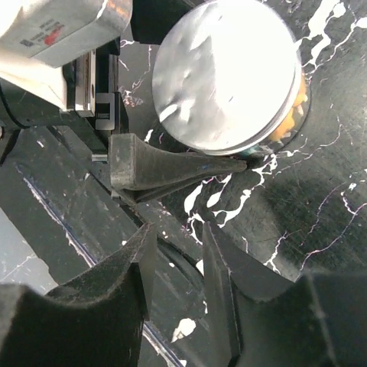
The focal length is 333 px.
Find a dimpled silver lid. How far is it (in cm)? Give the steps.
Position in the image: (226, 72)
Edges: (152, 77), (299, 77)
Size in the image = 299 - 152 = 147 px
True size: about 8.4 cm
Distance = focal length * true size / size in the image = 333 * 8.4 / 147 = 19.0 cm
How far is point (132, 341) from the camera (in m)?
0.08
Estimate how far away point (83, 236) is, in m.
0.33
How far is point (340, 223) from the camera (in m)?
0.21
